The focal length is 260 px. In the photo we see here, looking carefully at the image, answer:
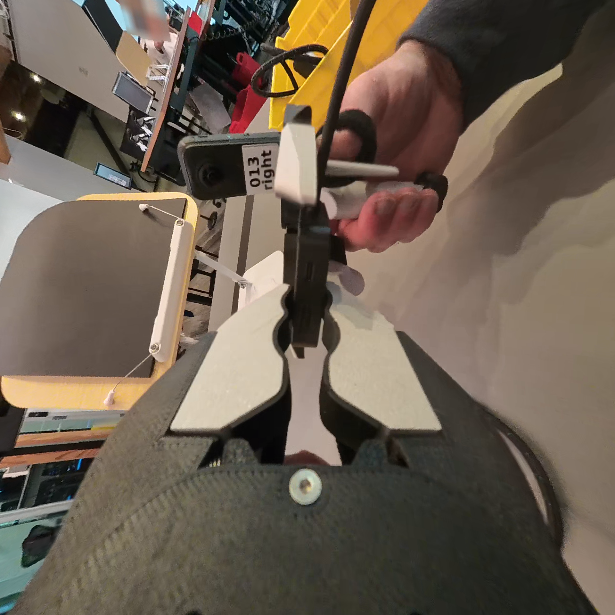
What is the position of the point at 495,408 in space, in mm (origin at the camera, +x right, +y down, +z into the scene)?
(145, 78, 200)

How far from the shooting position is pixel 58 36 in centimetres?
474.5

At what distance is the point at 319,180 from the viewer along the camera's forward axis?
0.113m

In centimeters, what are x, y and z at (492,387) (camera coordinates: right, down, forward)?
(14.6, 6.3, 20.4)

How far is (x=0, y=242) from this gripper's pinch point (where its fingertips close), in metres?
5.068

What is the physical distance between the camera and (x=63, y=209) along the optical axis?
435 mm

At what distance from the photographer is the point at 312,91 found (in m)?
0.342

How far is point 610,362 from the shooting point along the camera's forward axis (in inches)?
6.35

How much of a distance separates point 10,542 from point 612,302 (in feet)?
23.615

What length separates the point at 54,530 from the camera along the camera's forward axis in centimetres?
446.0

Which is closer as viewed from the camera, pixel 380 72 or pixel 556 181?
pixel 380 72

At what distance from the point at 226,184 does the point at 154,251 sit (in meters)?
0.244

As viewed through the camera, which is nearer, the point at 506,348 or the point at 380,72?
the point at 380,72

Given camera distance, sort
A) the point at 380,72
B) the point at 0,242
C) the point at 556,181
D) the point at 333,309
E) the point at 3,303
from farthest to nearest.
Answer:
the point at 0,242 → the point at 3,303 → the point at 556,181 → the point at 380,72 → the point at 333,309

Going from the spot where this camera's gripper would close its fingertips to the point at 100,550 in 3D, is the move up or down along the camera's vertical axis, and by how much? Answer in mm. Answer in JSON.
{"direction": "down", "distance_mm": 50}

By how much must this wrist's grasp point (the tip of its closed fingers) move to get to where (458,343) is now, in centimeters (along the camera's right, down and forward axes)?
(13.4, 4.2, 8.6)

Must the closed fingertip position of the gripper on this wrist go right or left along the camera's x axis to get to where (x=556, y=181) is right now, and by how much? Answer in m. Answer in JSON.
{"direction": "right", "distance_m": 0.193}

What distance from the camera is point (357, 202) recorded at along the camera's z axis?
172mm

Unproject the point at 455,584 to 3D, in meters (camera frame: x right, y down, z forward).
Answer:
(0.022, 0.041, 0.038)

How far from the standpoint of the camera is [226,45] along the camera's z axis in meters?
2.808

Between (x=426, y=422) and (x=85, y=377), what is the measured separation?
433mm

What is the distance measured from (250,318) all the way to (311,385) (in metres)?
0.278

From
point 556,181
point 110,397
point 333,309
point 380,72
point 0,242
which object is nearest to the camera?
point 333,309

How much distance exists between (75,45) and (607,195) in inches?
322.43

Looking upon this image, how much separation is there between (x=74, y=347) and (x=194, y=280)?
3.158 meters

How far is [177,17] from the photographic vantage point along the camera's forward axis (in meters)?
2.175

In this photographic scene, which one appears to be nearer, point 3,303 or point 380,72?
point 380,72
